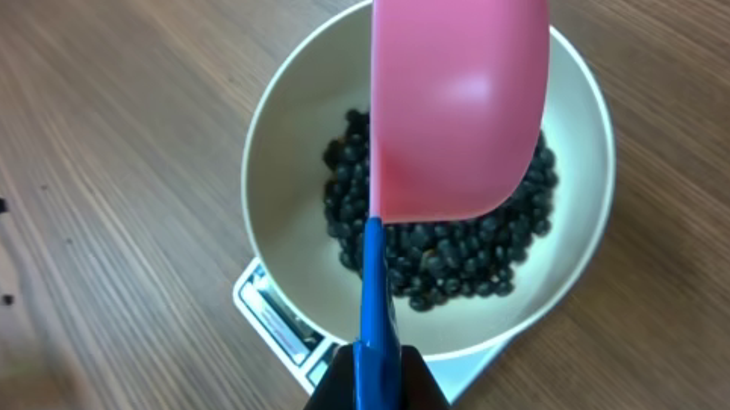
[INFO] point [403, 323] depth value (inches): 10
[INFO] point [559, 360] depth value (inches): 11
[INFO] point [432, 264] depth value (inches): 10
